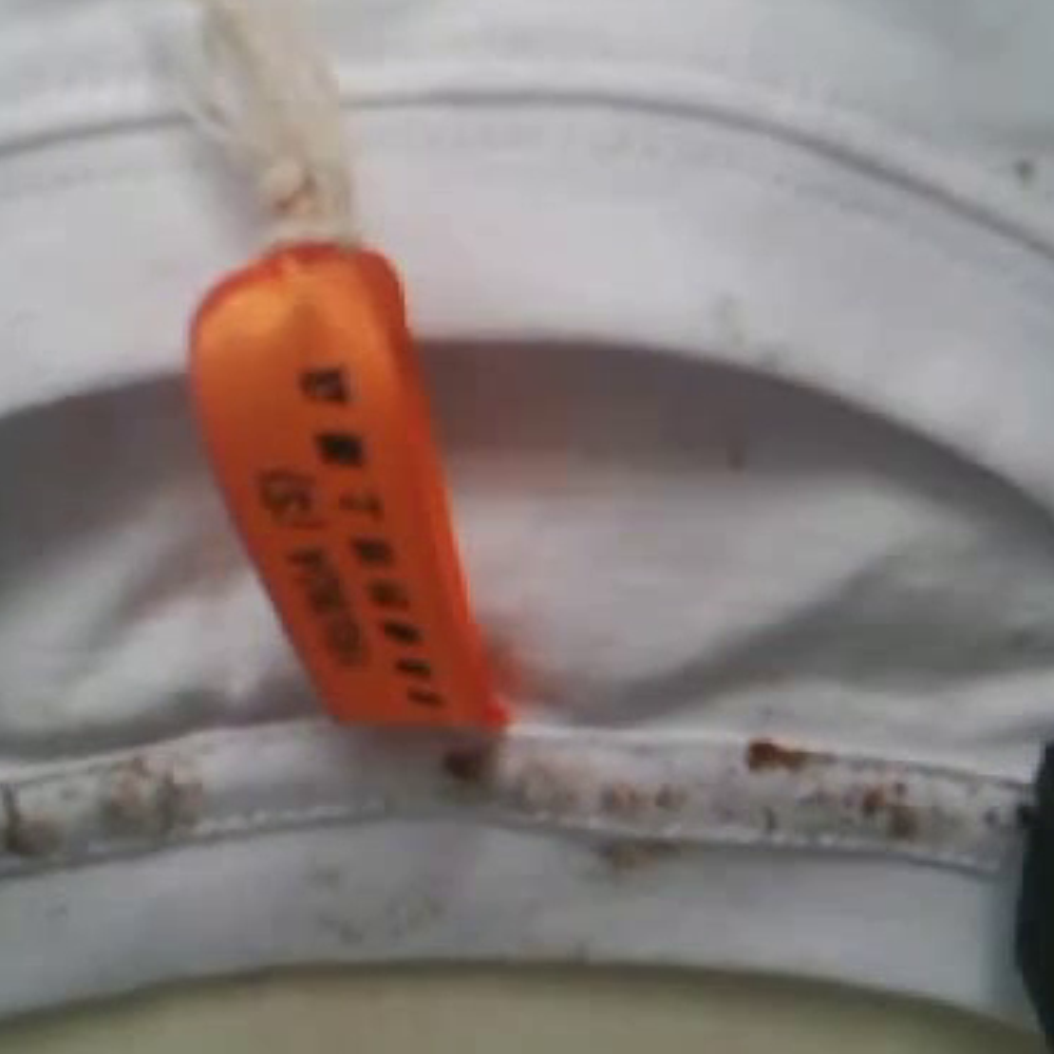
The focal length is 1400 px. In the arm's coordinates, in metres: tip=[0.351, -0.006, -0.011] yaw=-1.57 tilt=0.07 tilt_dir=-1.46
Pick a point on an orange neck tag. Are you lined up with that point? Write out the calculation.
Orange neck tag: at (340, 491)
Spot straight below the gripper: (484, 809)
Error right in the image ≈ -0.011 m
Error up in the image ≈ 0.037 m
Image right, in the arm's axes = (cos(yaw), sin(yaw)) = (cos(-1.57), sin(-1.57)) = (0.001, -1.000)
Image up, in the arm's axes = (-sin(yaw), cos(yaw)) = (1.000, 0.001)
Move = error right × image right + error up × image up = -0.011 × (0.001, -1.000) + 0.037 × (1.000, 0.001) = (0.037, 0.011) m
New position = tip + move = (0.351, -0.006) + (0.037, 0.011) = (0.388, 0.005) m
Distance to move = √(0.037² + 0.011²) = 0.039 m
Lined up (within 0.02 m)? 0.039 ≥ 0.02, so no
